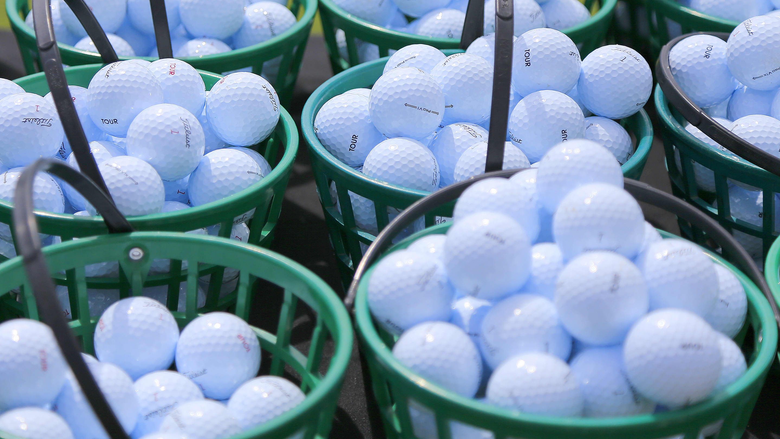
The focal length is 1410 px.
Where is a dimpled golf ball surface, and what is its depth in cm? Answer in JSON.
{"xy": [673, 357], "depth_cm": 61.4}
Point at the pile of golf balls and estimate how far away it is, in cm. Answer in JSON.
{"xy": [560, 300], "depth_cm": 64.6}
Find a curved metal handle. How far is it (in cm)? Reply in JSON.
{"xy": [56, 64], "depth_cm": 69.7}
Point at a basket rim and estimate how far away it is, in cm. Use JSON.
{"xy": [98, 221], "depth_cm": 70.6}
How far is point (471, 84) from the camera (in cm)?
81.3
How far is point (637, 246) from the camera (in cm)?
67.2
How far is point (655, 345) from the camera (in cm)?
62.1
